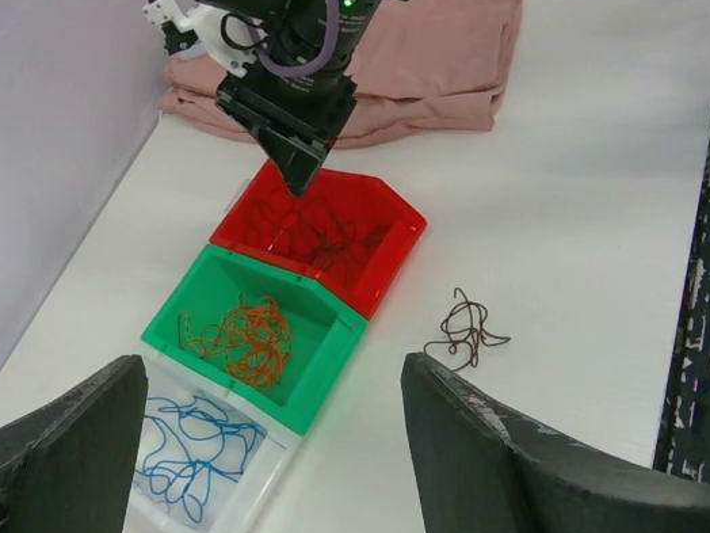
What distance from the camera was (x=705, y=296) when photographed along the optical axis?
1.644ft

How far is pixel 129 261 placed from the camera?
0.730 m

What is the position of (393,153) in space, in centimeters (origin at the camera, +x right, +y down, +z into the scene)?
(4.2, -12.9, 69.2)

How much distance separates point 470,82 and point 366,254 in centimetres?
24.3

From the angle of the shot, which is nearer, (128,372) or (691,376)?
(128,372)

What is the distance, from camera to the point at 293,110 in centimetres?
44.8

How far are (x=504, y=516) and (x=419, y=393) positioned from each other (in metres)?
0.048

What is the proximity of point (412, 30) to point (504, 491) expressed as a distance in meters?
0.776

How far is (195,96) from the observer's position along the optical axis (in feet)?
2.737

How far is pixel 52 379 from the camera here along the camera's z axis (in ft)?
2.157

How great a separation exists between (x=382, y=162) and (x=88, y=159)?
43.1 centimetres

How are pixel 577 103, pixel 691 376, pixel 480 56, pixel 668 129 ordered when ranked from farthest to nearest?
pixel 480 56 → pixel 577 103 → pixel 668 129 → pixel 691 376

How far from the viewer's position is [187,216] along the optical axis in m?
0.743

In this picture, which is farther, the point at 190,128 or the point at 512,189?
the point at 190,128

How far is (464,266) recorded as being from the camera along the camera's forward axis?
0.579 meters

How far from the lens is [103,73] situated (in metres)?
0.815

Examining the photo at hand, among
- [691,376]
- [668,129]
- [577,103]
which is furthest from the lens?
[577,103]

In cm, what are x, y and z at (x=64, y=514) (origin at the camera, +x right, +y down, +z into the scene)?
(-4.6, 3.9, 8.5)

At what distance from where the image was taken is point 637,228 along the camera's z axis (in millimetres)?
552

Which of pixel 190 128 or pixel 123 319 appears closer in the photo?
pixel 123 319

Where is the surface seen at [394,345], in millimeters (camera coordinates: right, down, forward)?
(35, 74, 553)

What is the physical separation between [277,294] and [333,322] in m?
0.067

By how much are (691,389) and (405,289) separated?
24.3cm
